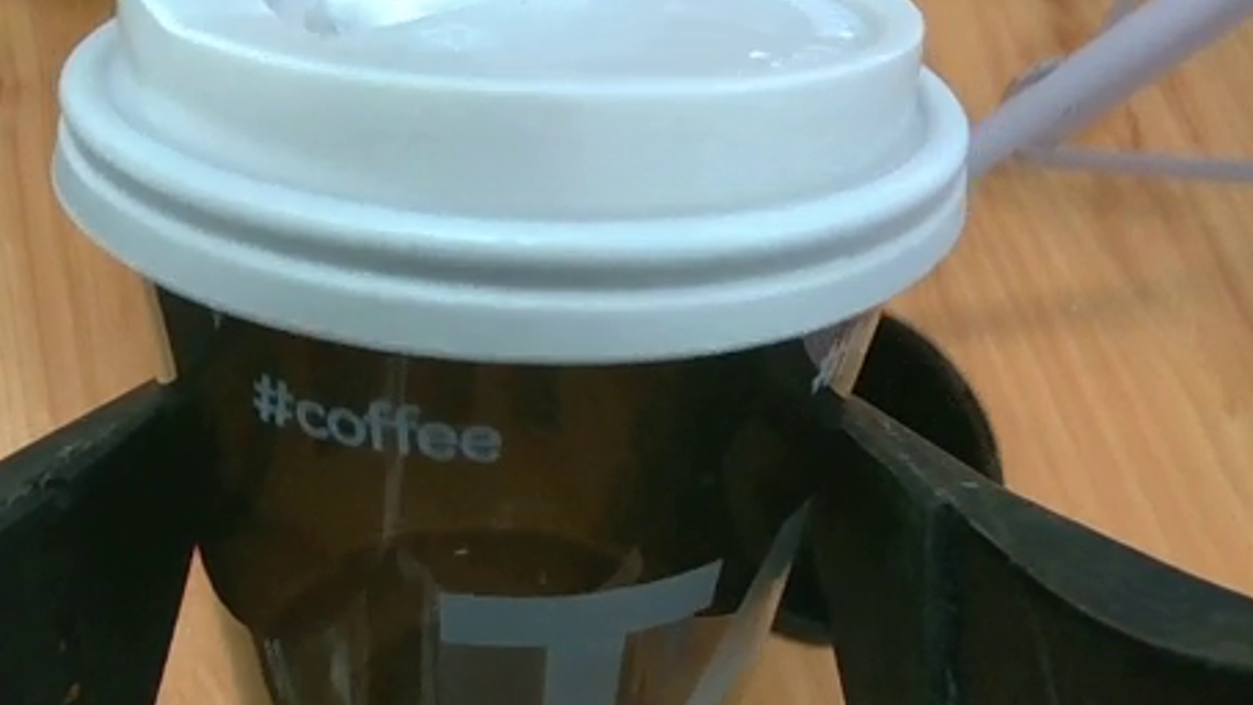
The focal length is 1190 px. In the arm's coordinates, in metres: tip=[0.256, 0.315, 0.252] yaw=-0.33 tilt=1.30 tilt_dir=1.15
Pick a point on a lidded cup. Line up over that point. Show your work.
Lidded cup: pixel (497, 607)
Going straight down, the gripper lands at: (502, 411)
Gap right in the image: about -0.007 m
Gap up in the image: about -0.028 m
Image right, in the arm's axes = (cos(yaw), sin(yaw)) = (cos(-0.33), sin(-0.33)) = (0.946, -0.324)
Image up, in the arm's axes = (-sin(yaw), cos(yaw)) = (0.324, 0.946)
Move = gap right * image right + gap up * image up = -0.007 * (0.946, -0.324) + (-0.028) * (0.324, 0.946) = (-0.016, -0.024) m
New position = tip + move = (0.256, 0.315) + (-0.016, -0.024) = (0.240, 0.291) m
Distance to move = sqrt((-0.016)^2 + (-0.024)^2) = 0.029 m
Already lined up (within 0.02 m)? 0.029 >= 0.02, so no
